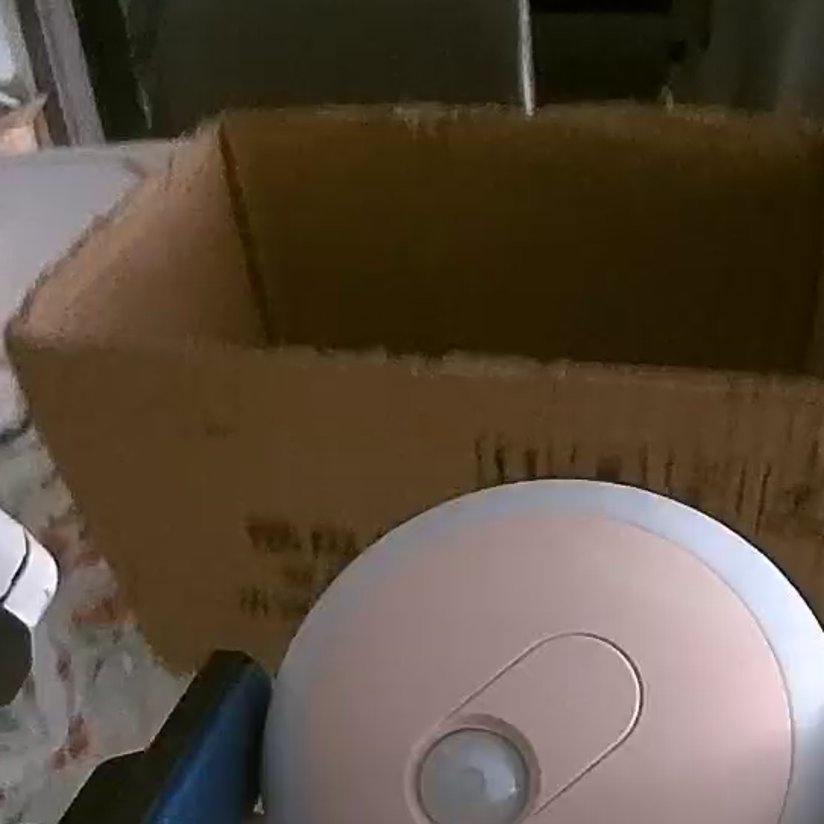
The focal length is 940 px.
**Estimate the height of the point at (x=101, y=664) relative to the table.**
0.0cm

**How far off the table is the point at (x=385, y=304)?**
7.0cm

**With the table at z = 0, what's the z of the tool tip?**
15.5cm

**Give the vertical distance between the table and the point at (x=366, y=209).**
11.3cm

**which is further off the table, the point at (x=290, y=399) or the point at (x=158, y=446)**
the point at (x=290, y=399)

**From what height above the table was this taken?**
26.5cm

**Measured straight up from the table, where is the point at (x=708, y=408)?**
14.5cm

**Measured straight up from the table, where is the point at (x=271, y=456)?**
12.0cm

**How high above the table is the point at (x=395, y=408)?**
13.8cm

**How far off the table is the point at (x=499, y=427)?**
13.5cm

